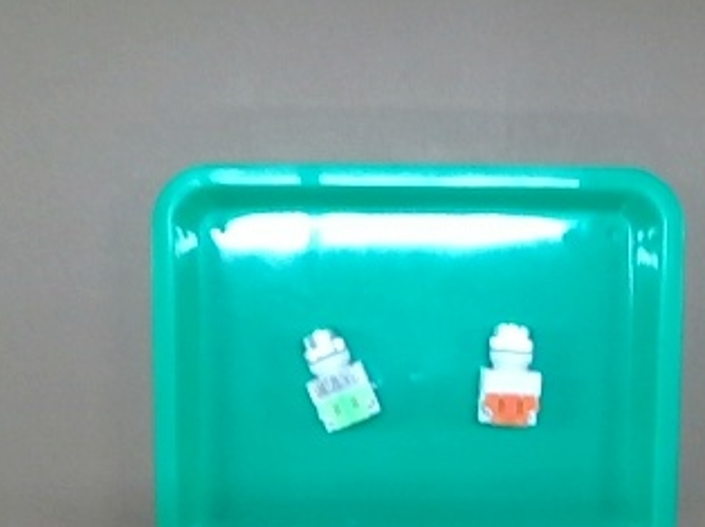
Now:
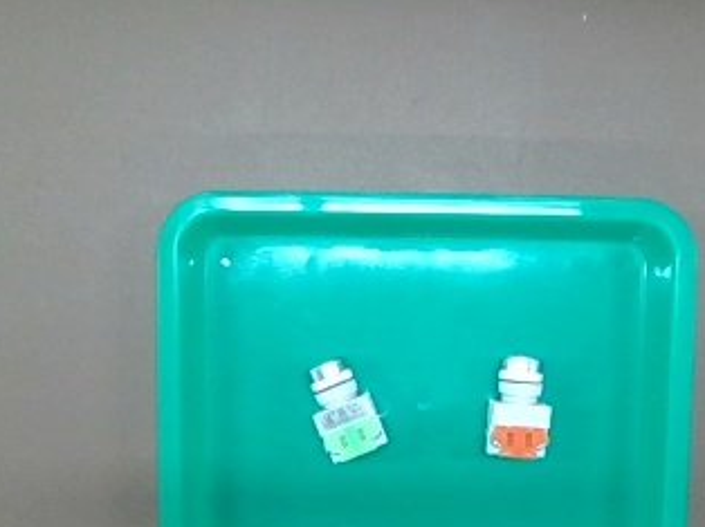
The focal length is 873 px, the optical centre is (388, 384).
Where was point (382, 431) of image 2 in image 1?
[375, 400]
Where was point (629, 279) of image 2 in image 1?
[618, 247]
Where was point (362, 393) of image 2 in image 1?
[355, 362]
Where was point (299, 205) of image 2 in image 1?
[293, 178]
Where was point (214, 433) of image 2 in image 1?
[210, 404]
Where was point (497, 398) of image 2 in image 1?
[488, 365]
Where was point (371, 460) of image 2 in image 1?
[364, 429]
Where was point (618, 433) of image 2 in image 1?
[609, 401]
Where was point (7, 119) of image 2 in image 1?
[5, 97]
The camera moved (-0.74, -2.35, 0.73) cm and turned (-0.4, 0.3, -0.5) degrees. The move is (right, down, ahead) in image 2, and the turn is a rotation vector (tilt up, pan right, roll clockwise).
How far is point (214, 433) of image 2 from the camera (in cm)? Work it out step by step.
In image 1: (210, 404)
Lens distortion: small
With the camera's turn undone = (210, 404) rotated by (0.4, -0.3, 0.5) degrees = (205, 396)
Parallax in y = 396 - 433 = -37 px
Pixels from centre = 396 - 384 = 12 px
Depth = (focal length * move down - pixels from centre * move ahead) / parallax = (873 * (-2.35) - 12 * 0.73) / (-37) = (-2051.55 - 8.76) / (-37) = -2060.31 / (-37) = 55.7 cm
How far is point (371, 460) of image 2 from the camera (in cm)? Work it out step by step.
In image 1: (364, 429)
Lens distortion: small
With the camera's turn undone = (364, 429) rotated by (0.4, -0.3, 0.5) degrees = (359, 423)
Parallax in y = 423 - 460 = -37 px
Pixels from centre = 423 - 384 = 39 px
Depth = (focal length * move down - pixels from centre * move ahead) / parallax = (873 * (-2.35) - 39 * 0.73) / (-37) = (-2051.55 - 28.47) / (-37) = -2080.02 / (-37) = 56.2 cm
